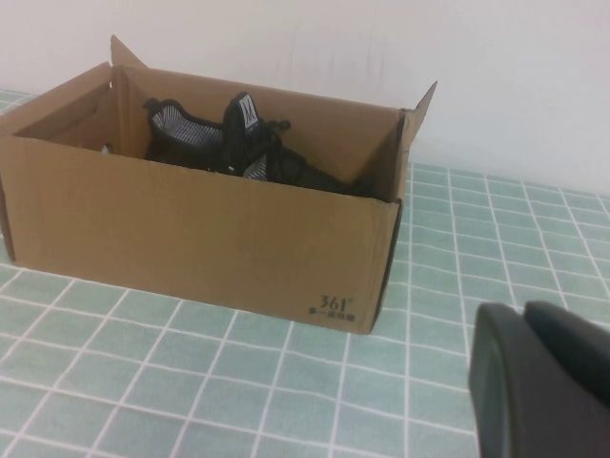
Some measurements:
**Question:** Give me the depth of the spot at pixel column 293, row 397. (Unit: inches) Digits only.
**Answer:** 15.9

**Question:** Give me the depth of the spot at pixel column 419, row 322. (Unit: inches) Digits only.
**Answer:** 19.3

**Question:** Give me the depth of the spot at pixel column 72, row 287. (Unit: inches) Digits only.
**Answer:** 19.1

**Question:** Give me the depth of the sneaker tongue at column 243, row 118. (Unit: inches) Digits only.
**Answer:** 21.4

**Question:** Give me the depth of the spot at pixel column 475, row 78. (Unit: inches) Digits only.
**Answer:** 28.6

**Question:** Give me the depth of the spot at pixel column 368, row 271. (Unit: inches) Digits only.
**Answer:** 17.0

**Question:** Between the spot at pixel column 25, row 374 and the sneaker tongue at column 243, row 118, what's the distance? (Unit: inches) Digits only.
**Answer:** 11.2

